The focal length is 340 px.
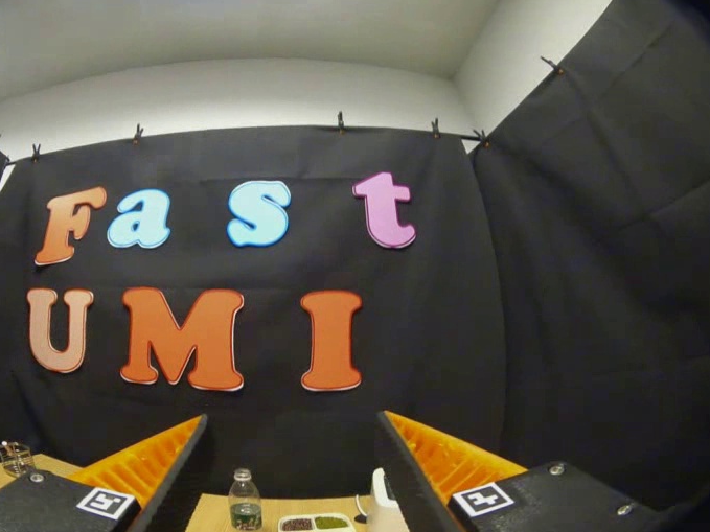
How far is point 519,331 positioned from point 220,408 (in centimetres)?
80.4

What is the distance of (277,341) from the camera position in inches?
31.37

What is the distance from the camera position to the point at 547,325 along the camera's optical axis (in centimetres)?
76.0

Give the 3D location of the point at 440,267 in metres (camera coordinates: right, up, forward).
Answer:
(0.241, 0.001, 0.946)

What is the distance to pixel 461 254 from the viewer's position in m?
0.95

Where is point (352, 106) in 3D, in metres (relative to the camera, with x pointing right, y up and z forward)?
(0.035, 1.054, 1.818)

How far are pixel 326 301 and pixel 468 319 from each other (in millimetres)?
388

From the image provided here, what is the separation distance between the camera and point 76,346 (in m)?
0.70

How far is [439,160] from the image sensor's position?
3.528 ft

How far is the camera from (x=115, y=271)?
0.78 meters

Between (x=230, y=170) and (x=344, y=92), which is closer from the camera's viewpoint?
(x=230, y=170)

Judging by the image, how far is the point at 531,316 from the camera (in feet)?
2.68

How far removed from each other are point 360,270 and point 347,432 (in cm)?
46.7

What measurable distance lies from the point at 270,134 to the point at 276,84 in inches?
43.27

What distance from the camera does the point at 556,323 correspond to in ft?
2.41

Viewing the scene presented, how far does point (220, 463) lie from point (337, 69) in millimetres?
2392

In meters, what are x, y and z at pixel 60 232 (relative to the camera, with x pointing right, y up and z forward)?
(-0.917, 0.152, 0.795)

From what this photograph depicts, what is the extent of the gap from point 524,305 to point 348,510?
28.84 inches

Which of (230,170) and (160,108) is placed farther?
(160,108)

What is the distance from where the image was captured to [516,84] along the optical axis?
1403mm
